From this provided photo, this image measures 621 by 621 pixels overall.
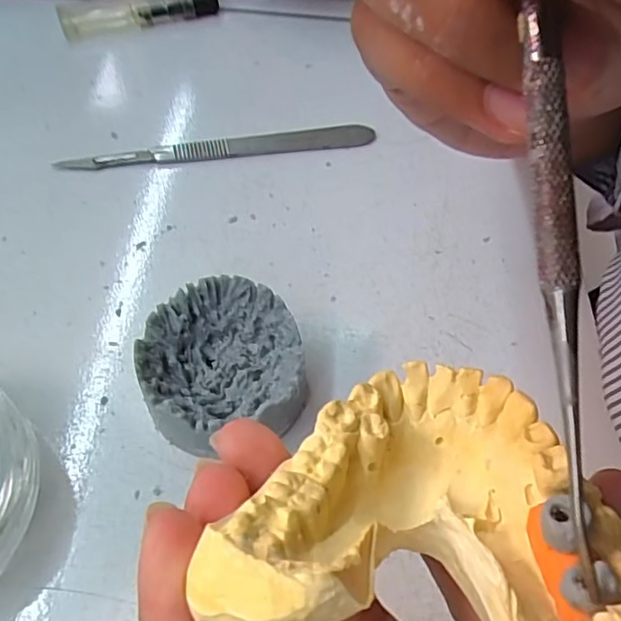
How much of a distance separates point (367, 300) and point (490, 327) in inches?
1.85

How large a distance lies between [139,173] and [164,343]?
0.100 m

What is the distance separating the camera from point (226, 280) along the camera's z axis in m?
0.190

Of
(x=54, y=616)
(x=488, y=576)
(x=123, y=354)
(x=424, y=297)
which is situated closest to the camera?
(x=488, y=576)

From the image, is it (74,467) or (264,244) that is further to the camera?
(264,244)

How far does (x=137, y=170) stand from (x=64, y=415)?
114mm

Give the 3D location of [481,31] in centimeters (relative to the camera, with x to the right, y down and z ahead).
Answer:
(2.4, -3.9, 8.2)

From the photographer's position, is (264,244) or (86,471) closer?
(86,471)

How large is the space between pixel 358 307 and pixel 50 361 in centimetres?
11.1

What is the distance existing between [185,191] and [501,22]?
18.5 cm

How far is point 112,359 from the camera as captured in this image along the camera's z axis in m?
0.202

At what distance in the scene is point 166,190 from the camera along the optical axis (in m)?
0.248

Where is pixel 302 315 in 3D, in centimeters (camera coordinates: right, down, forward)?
(-0.3, 0.2, 21.7)

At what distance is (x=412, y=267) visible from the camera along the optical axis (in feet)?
0.766

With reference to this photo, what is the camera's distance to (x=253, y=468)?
10.9cm

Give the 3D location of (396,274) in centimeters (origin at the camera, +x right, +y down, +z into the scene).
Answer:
(3.4, -1.4, 23.1)

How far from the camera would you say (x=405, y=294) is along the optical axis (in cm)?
22.6

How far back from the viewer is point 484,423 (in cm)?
10.9

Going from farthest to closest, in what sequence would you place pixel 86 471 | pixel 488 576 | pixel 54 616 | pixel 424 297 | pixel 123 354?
1. pixel 424 297
2. pixel 123 354
3. pixel 86 471
4. pixel 54 616
5. pixel 488 576

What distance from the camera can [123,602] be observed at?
0.529 feet

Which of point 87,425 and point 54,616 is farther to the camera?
point 87,425

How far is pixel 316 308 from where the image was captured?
0.720ft

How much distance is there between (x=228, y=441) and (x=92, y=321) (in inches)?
4.71
